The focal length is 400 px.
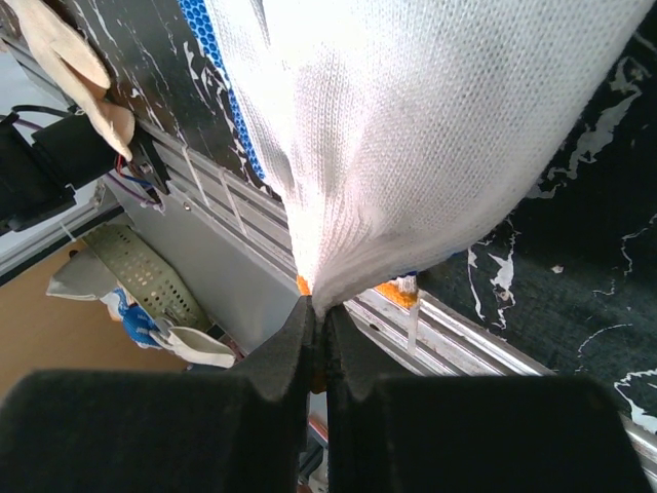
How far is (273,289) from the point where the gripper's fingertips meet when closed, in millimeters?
216

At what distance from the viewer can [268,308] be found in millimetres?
422

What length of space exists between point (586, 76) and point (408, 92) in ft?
0.127

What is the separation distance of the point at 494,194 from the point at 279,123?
8.4 cm

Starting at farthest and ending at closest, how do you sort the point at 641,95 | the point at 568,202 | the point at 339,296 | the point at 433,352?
the point at 433,352 > the point at 339,296 > the point at 568,202 > the point at 641,95

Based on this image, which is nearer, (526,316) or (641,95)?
(641,95)

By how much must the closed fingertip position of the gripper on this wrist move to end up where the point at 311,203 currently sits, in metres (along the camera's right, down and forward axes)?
(-0.003, -0.035, -0.013)

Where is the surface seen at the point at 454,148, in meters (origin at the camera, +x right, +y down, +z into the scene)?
(0.031, -0.026, 0.100)

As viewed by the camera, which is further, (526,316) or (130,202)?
(130,202)

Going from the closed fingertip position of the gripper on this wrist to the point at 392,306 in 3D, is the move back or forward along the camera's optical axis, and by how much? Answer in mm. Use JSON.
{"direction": "forward", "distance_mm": 70}

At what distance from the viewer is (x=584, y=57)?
79 millimetres

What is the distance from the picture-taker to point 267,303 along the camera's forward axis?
40.9 centimetres

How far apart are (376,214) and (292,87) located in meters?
0.051

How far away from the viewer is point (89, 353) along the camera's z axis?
0.992 metres

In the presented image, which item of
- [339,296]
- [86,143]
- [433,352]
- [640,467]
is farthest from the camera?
[86,143]

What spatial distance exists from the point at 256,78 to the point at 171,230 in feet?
1.387

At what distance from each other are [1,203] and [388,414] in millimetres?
414

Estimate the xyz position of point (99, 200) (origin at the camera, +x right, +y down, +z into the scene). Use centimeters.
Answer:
(-41.7, -9.1, 72.4)

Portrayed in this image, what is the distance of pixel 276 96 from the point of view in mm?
148

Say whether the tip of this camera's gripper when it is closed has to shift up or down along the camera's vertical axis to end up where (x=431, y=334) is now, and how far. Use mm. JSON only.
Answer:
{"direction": "down", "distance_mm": 23}

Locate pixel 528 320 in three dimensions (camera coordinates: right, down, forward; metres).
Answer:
(0.073, 0.026, 0.148)

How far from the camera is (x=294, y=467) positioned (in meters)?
0.064

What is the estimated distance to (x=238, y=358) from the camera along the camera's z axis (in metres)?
0.809

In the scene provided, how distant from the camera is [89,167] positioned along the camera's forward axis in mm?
389

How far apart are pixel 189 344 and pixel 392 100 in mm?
704

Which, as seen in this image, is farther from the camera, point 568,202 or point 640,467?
point 568,202

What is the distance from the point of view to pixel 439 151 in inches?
4.03
